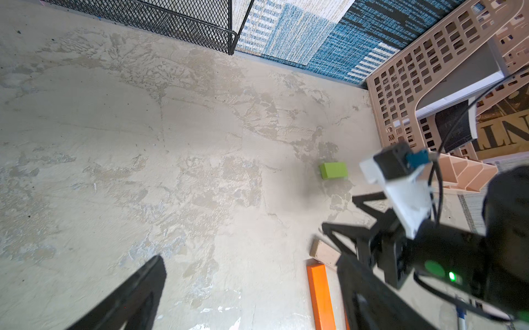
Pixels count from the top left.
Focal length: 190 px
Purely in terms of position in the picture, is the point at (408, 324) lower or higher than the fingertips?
In the picture, the point at (408, 324) appears lower than the fingertips.
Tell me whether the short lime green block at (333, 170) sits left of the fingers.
No.
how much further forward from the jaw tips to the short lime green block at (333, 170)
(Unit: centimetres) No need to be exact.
The forward distance from the fingertips along the tool axis to the short lime green block at (333, 170) is 27 cm.
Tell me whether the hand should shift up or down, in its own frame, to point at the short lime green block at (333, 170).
To aim directly at the short lime green block at (333, 170), the end effector must shift, in its own frame, down.
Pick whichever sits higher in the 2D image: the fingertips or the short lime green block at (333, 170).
In the 2D image, the short lime green block at (333, 170) appears higher than the fingertips.
